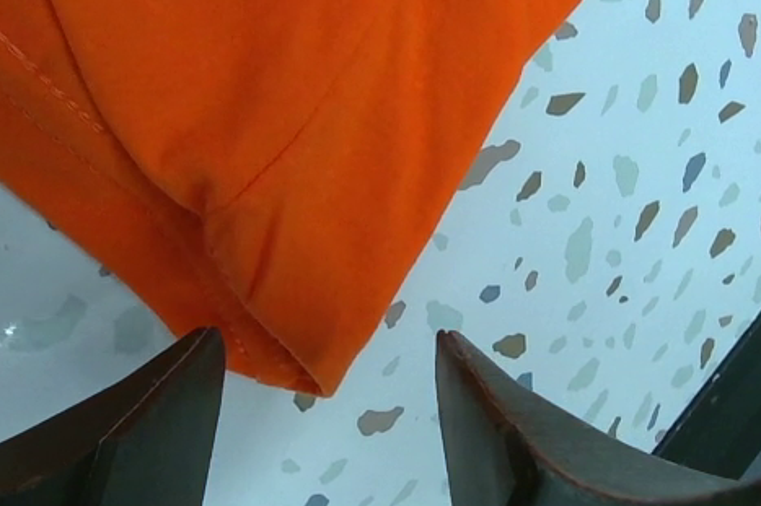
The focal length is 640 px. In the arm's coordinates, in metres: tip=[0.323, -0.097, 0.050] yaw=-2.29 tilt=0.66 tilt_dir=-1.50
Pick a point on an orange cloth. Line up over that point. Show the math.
Orange cloth: pixel (238, 56)
Going straight down, the gripper lands at: (295, 306)
Offset right in the picture ≈ -0.007 m
Offset up in the picture ≈ 0.061 m
Picture right, in the arm's axes = (cos(yaw), sin(yaw)) = (cos(-2.29), sin(-2.29)) = (-0.659, -0.752)
Picture up, in the arm's axes = (-sin(yaw), cos(yaw)) = (0.752, -0.659)
Move = offset right · picture right + offset up · picture up = -0.007 · (-0.659, -0.752) + 0.061 · (0.752, -0.659) = (0.050, -0.035) m
Target = tip + move = (0.323, -0.097) + (0.050, -0.035) = (0.373, -0.132) m
Length of the move = √(0.050² + (-0.035)²) = 0.061 m
Lined up before the move (within 0.02 m)? 0.061 ≥ 0.02, so no
